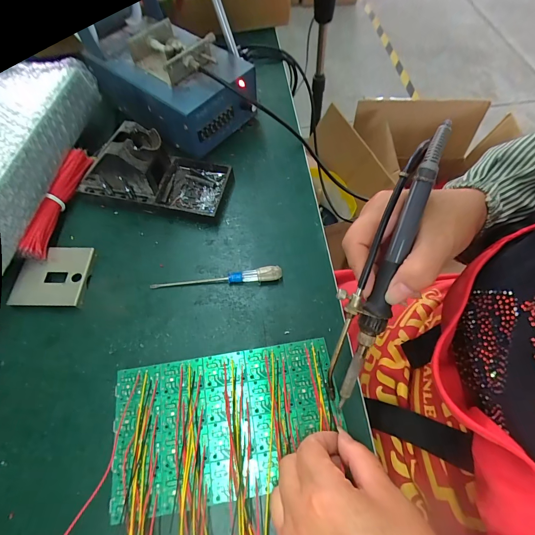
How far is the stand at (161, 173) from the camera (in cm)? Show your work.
Edges: (97, 153), (224, 197)
Real span across the line of sight ≈ 14.4 cm
Apparent span = √((224 − 97)² + (197 − 153)²) = 134 px
Focal length ≈ 310 px
Depth = focal length × real span ÷ apparent span = 310 × 14.4 ÷ 134 = 33.3 cm
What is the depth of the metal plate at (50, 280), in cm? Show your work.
Edges: (6, 304), (94, 249)
Real span across the line of sight ≈ 10.2 cm
Apparent span = √((94 − 6)² + (304 − 249)²) = 104 px
Depth = focal length × real span ÷ apparent span = 310 × 10.2 ÷ 104 = 30.4 cm
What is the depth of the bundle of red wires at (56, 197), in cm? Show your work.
Edges: (82, 149), (28, 258)
Real span across the line of sight ≈ 12.8 cm
Apparent span = √((82 − 28)² + (258 − 149)²) = 122 px
Depth = focal length × real span ÷ apparent span = 310 × 12.8 ÷ 122 = 32.5 cm
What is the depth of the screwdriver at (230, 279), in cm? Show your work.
Edges: (150, 288), (282, 272)
Real span across the line of sight ≈ 12.9 cm
Apparent span = √((282 − 150)² + (288 − 272)²) = 133 px
Depth = focal length × real span ÷ apparent span = 310 × 12.9 ÷ 133 = 30.1 cm
